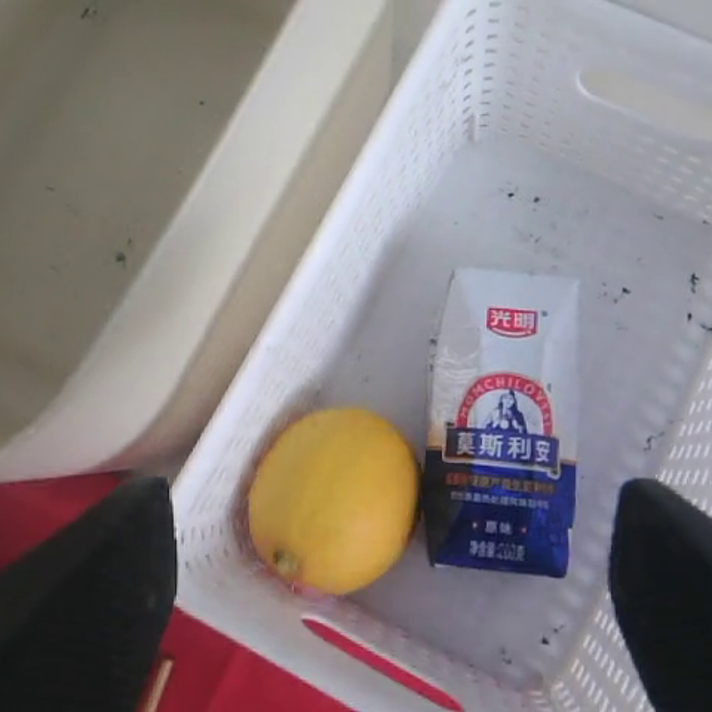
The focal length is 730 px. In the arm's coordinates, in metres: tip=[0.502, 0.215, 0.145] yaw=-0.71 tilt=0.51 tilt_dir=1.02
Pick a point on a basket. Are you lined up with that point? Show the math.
Basket: at (567, 137)
Spot straight below the gripper: (420, 483)
Gap right in the image ≈ 0.056 m
Gap up in the image ≈ 0.133 m
Image right, in the arm's axes = (cos(yaw), sin(yaw)) = (cos(-0.71), sin(-0.71)) = (0.758, -0.652)
Image up, in the arm's axes = (-sin(yaw), cos(yaw)) = (0.652, 0.758)
Move = gap right × image right + gap up × image up = 0.056 × (0.758, -0.652) + 0.133 × (0.652, 0.758) = (0.129, 0.064) m
Goal = tip + move = (0.502, 0.215) + (0.129, 0.064) = (0.631, 0.279) m
Length of the move = √(0.129² + 0.064²) = 0.144 m
Lined up (within 0.02 m)? 0.144 ≥ 0.02, so no
